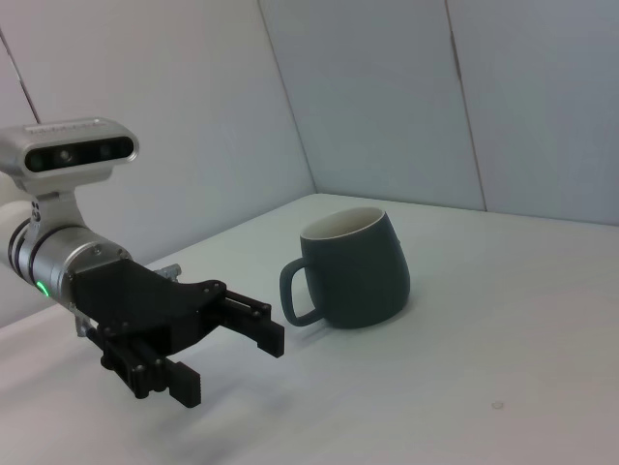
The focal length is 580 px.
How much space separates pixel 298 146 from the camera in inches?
39.72

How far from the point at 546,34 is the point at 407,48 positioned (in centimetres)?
18.8

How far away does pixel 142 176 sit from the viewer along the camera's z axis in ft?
2.920

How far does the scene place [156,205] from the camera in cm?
90.5

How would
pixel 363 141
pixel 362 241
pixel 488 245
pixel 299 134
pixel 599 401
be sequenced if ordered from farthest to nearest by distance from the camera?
pixel 299 134 > pixel 363 141 > pixel 488 245 > pixel 362 241 > pixel 599 401

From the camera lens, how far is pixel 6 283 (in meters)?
0.813

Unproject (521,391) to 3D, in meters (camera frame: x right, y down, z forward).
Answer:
(0.133, 0.102, 0.381)

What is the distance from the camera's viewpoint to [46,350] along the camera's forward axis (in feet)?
2.232

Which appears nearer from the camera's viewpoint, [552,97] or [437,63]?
[552,97]

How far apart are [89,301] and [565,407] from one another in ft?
1.029

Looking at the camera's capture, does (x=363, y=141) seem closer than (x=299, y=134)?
Yes

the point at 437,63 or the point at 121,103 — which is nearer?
the point at 437,63

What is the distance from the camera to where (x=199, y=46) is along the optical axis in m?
0.902

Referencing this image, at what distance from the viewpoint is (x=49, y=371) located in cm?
62.1

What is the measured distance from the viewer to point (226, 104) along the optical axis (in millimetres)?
936

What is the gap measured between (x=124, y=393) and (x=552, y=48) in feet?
1.630

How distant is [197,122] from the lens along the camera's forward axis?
3.010 feet

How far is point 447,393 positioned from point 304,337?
0.546 ft

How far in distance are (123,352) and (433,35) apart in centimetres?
47.9

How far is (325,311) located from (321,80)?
1.484 feet

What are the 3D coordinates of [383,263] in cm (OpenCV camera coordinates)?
(5.9, 2.6, 50.9)

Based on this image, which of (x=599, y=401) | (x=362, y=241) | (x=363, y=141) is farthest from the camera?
(x=363, y=141)

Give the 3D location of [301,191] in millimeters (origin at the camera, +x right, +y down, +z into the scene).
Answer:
(-26, -75, 1026)
